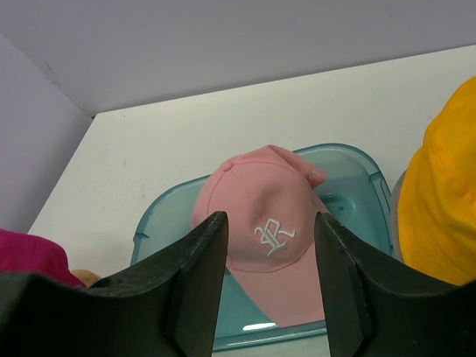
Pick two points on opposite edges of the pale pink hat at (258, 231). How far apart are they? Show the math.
True size ≈ 20.7 cm
Endpoints: (256, 305), (261, 148)
Size in pixels = √((261 - 256)² + (305 - 148)²) = 157 px
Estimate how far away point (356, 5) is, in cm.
59.6
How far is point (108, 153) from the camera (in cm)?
81.0
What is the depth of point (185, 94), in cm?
84.3
